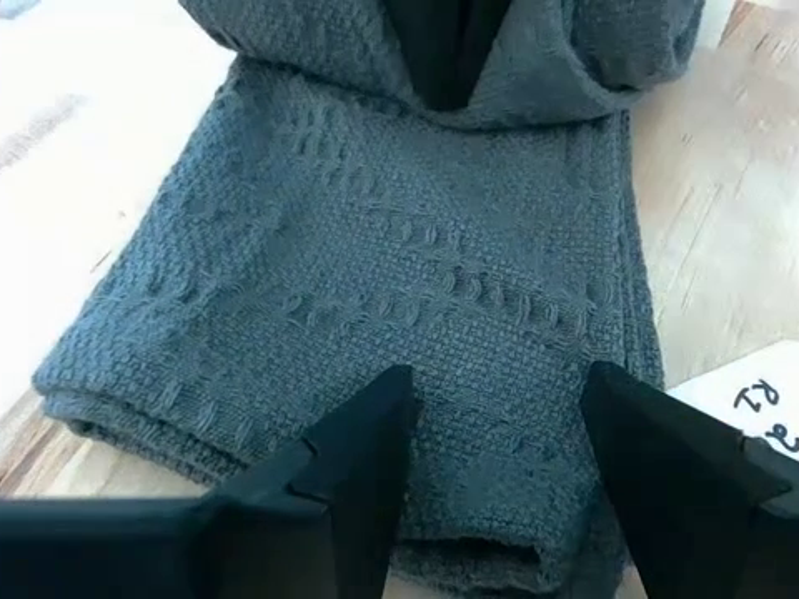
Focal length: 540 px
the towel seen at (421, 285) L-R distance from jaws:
left: 1.9 cm
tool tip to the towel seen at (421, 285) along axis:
2.7 cm
